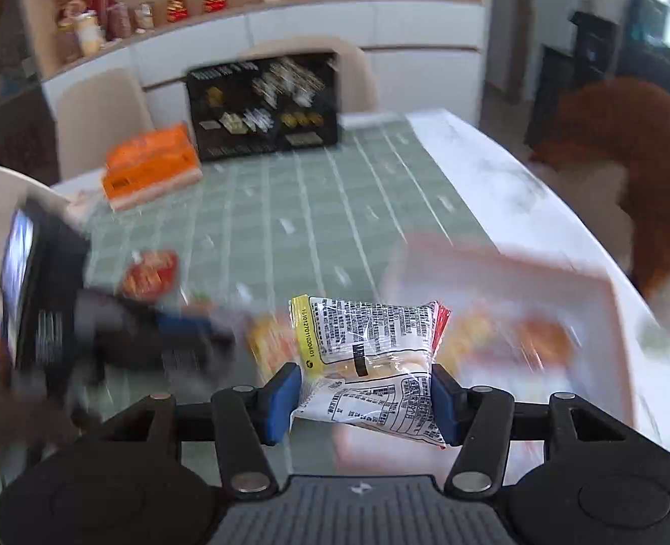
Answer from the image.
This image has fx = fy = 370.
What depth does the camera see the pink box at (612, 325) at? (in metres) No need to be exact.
Close to 0.25 metres.
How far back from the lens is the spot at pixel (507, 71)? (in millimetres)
It's about 2673 millimetres away.
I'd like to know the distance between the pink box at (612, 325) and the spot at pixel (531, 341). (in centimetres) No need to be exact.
Roughly 8 centimetres in a straight line.
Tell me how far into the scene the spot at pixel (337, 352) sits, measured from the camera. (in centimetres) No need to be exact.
Roughly 13 centimetres.
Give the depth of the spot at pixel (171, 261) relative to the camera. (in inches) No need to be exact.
16 inches, roughly.
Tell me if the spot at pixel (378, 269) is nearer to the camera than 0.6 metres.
Yes
